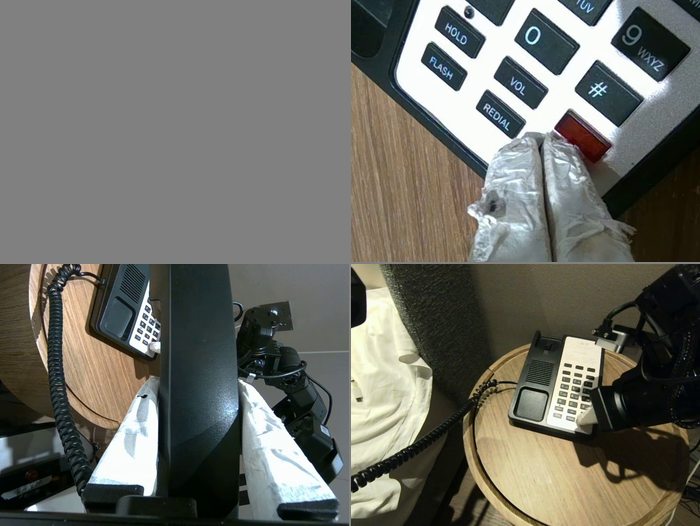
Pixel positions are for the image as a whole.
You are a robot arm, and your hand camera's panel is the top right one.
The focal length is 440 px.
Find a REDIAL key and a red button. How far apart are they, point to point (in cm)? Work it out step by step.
REDIAL key: at (500, 115), depth ≈ 12.5 cm
Red button: at (582, 135), depth ≈ 11.6 cm
Offset in the image plane ≈ 2.2 cm
Depth offset = 12.5 − 11.6 = 0.9 cm
Straight-line distance = √(offset in the image plane² + depth offset²) = √(2.2² + 0.9²) = 2.4 cm
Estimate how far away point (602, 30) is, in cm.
10.1
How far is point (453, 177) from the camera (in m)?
0.18
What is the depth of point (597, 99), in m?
0.11
